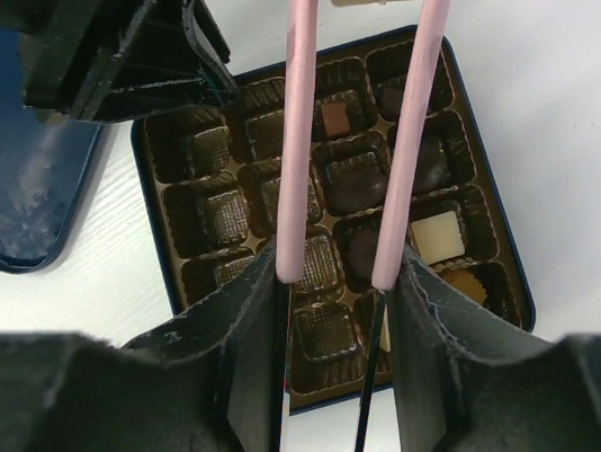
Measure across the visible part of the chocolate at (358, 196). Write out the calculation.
Real size ≈ 2.3 cm
Edge pixels: (353, 171), (362, 210)
Size in the image = √((362 − 353)² + (210 − 171)²) = 40 px
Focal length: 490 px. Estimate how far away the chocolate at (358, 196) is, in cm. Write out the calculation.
Depth = focal length × real size ÷ size in the image = 490 × 2.3 ÷ 40 = 28.2 cm
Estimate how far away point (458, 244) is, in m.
0.288
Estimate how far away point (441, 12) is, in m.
0.112
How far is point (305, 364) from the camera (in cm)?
26.3
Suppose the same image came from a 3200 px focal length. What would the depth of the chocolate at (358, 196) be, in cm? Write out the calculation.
Depth = focal length × real size ÷ size in the image = 3200 × 2.3 ÷ 40 = 184.0 cm
